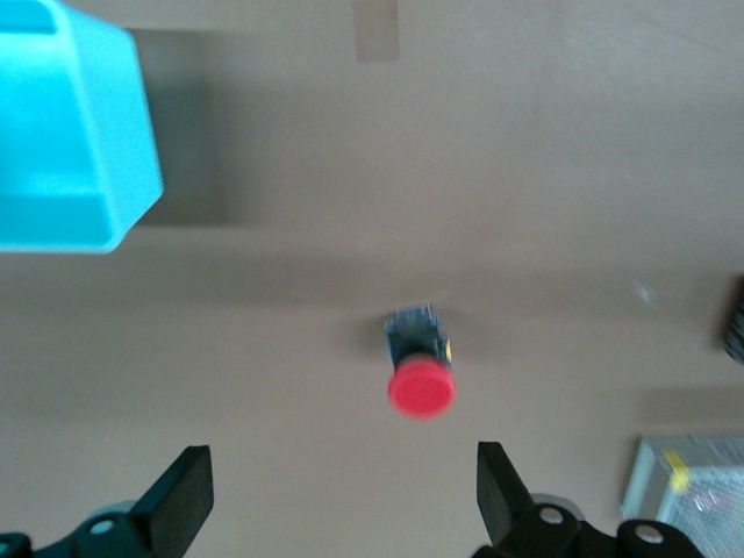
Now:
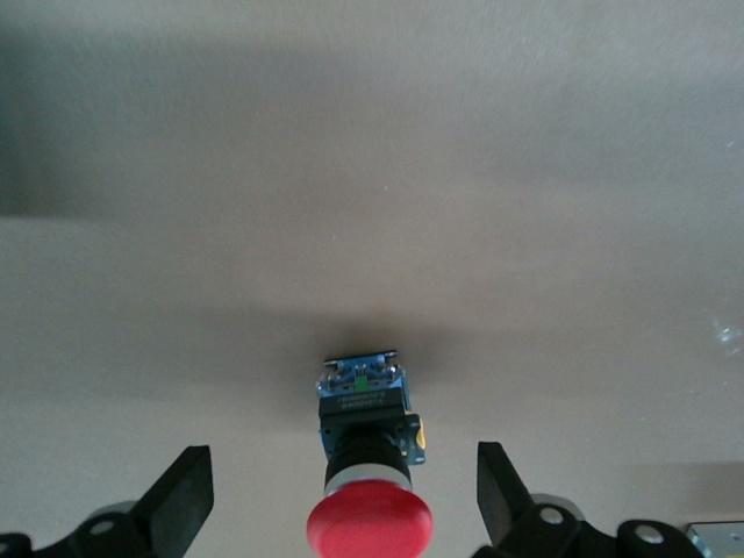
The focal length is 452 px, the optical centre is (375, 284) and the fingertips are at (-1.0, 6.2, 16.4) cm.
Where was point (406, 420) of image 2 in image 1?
[439, 339]
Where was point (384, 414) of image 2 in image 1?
[426, 335]
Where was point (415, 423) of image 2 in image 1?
[445, 343]
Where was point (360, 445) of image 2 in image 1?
[414, 349]
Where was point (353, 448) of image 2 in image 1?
[410, 350]
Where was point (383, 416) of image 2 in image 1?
[426, 336]
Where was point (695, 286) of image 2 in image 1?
[620, 261]
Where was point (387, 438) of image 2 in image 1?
[428, 347]
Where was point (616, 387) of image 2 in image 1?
[576, 331]
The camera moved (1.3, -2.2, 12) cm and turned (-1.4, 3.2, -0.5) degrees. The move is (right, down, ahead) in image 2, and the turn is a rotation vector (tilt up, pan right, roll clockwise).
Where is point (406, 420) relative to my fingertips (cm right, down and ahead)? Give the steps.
Same point in image 1: (439, 339)
Lens distortion: small
Without the rotation = (439, 339) rotated by (1.4, -3.2, 0.5) degrees = (413, 328)
Disparity in y = 328 - 420 = -92 px
Pixels from centre = 328 - 284 = 44 px
Depth = (focal length * move down - pixels from centre * move ahead) / disparity = (452 * (-2.2) - 44 * 12) / (-92) = (-994.4 - 528) / (-92) = -1522.4 / (-92) = 16.5 cm
Right of the camera = (x - centre x) * depth / focal length = (406 - 375) * 16.5 / 452 = 1.1 cm
Down from the camera = (y - centre y) * depth / focal length = (420 - 284) * 16.5 / 452 = 5.0 cm
Offset = (right, down, depth) - fingertips = (1.1, 5.0, 16.5) - (-1.0, 6.2, 16.4) = (2.1, -1.2, 0.1) cm
If I closed now, would that point be between the fingertips? maybe
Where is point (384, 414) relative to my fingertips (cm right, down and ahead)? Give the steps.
Same point in image 1: (426, 335)
Lens distortion: small
Without the rotation = (426, 335) rotated by (1.4, -3.2, 0.5) degrees = (400, 324)
Disparity in y = 324 - 414 = -90 px
Pixels from centre = 324 - 284 = 40 px
Depth = (focal length * move down - pixels from centre * move ahead) / disparity = (452 * (-2.2) - 40 * 12) / (-90) = (-994.4 - 480) / (-90) = -1474.4 / (-90) = 16.4 cm
Right of the camera = (x - centre x) * depth / focal length = (384 - 375) * 16.4 / 452 = 0.3 cm
Down from the camera = (y - centre y) * depth / focal length = (414 - 284) * 16.4 / 452 = 4.7 cm
Offset = (right, down, depth) - fingertips = (0.3, 4.7, 16.4) - (-1.0, 6.2, 16.4) = (1.3, -1.5, 0.0) cm
If I closed now, would that point be between the fingertips? maybe
